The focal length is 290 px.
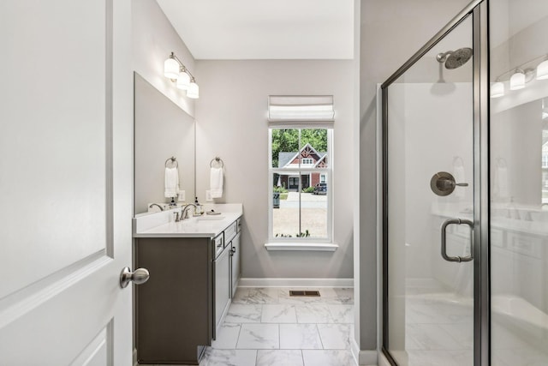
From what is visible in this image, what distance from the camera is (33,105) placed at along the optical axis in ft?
1.68

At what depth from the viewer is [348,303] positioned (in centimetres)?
297

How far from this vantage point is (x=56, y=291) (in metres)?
0.57

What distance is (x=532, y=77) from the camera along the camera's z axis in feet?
3.31

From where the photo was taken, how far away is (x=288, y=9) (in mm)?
2508

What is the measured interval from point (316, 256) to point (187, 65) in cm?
257

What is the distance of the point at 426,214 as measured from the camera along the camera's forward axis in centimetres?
146

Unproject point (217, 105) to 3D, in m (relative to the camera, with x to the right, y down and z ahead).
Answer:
(-0.66, -0.91, 3.45)

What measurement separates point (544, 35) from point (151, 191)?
7.67ft

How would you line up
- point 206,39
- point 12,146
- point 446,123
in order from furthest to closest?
point 206,39 > point 446,123 > point 12,146

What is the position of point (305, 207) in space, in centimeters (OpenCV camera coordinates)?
(38, 29, 354)

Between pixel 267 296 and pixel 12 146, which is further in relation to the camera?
pixel 267 296

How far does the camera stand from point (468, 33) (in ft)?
3.72

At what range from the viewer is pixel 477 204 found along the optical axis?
43.1 inches

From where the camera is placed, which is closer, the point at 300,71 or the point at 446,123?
the point at 446,123

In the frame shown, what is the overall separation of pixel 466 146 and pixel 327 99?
7.83 feet

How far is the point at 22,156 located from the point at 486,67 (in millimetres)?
1348

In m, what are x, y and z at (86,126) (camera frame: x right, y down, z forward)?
(-0.43, -0.13, 0.67)

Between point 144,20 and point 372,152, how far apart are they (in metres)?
1.89

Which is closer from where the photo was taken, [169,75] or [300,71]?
[169,75]

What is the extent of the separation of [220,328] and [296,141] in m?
2.14

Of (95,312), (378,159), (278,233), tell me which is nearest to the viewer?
(95,312)

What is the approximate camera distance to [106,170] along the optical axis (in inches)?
29.9
